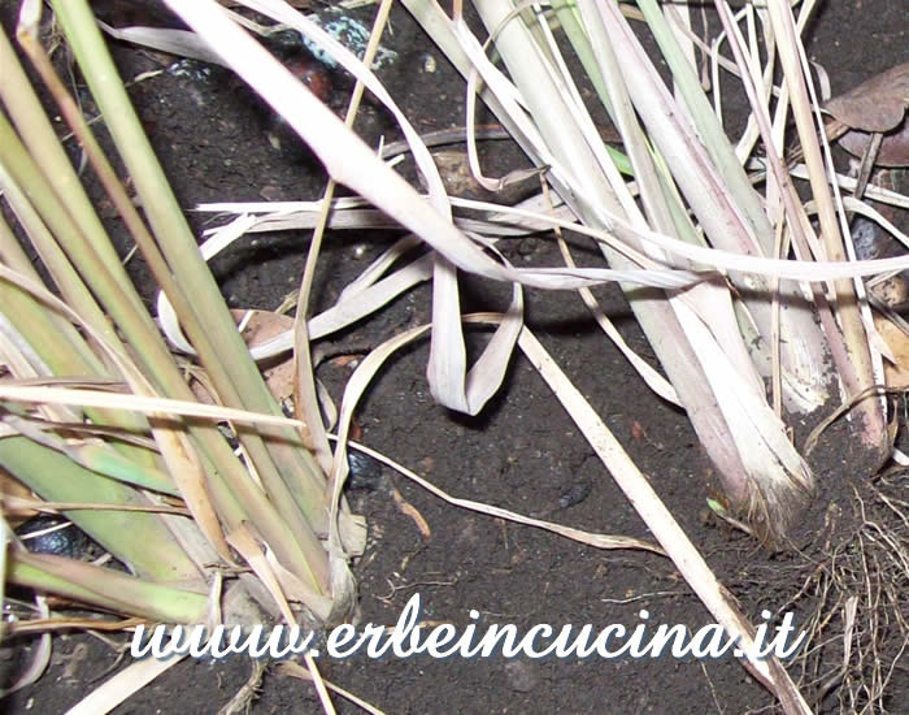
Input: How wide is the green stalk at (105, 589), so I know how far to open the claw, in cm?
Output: 1.1 centimetres
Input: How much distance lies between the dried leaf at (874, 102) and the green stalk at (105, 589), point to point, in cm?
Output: 31.3 centimetres
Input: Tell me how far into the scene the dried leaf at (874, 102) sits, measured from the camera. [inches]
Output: 20.6 inches
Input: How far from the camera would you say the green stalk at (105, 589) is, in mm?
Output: 428 millimetres
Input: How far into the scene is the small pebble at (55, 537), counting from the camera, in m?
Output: 0.479 metres
